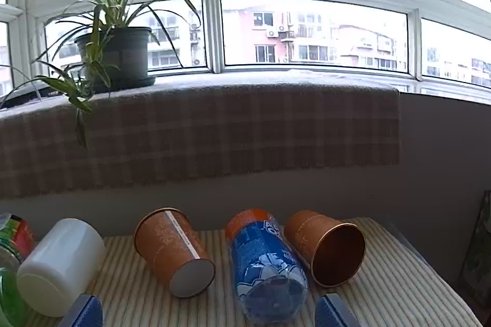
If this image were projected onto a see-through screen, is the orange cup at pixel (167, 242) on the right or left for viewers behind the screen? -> Right.
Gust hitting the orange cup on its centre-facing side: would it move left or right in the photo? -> Left.
